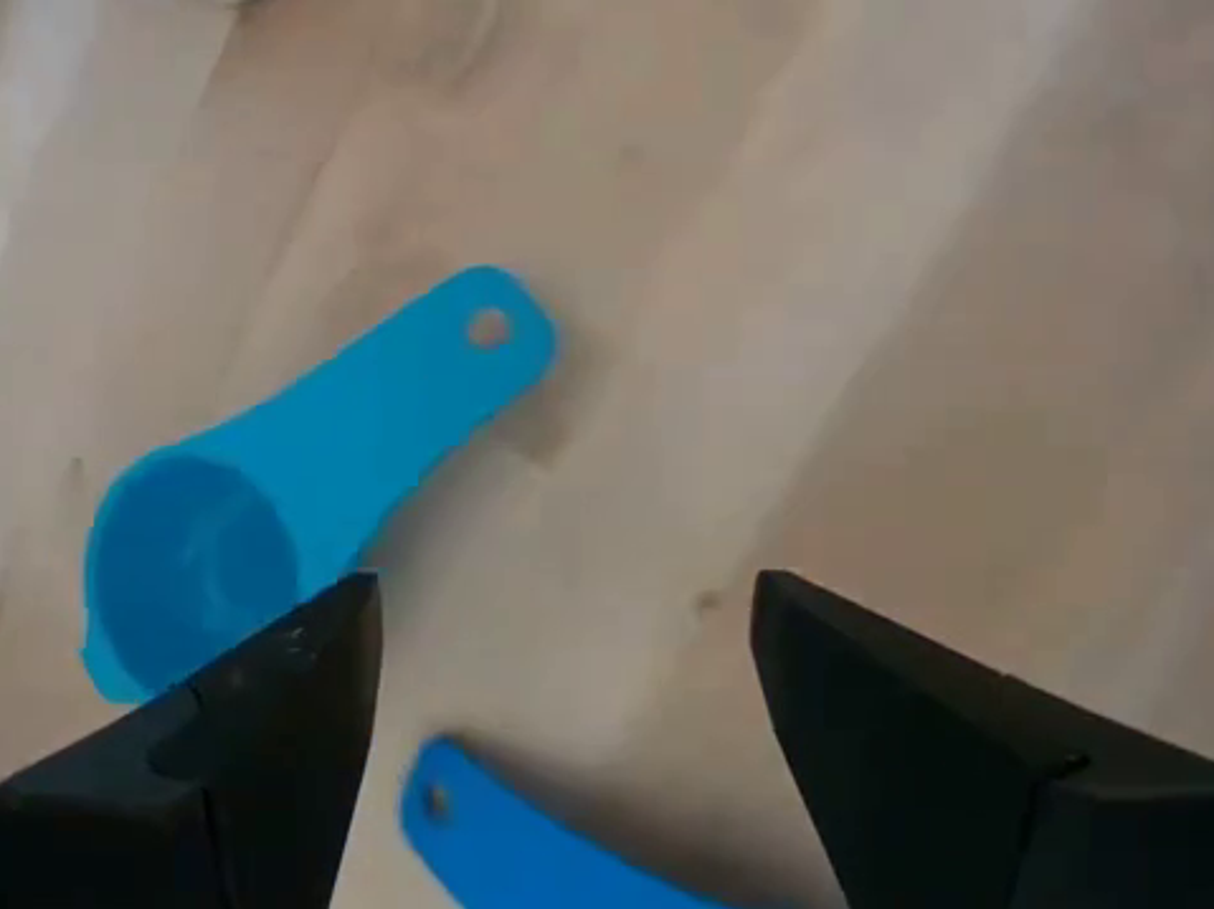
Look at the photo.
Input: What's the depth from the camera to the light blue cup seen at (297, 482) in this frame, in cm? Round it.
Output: 17 cm
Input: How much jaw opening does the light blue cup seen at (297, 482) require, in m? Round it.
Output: 0.04 m
